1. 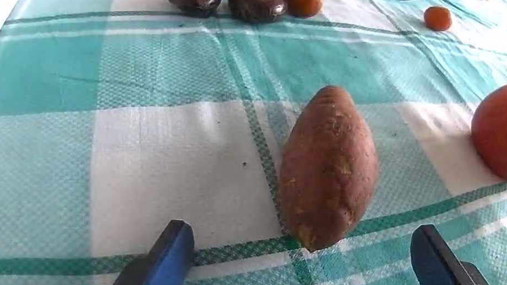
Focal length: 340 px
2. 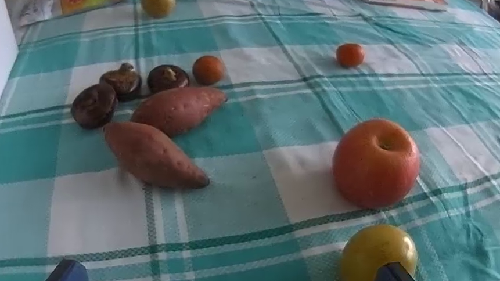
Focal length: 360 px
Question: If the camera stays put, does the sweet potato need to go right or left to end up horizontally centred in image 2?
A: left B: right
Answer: B

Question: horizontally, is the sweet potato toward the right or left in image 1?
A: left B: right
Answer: B

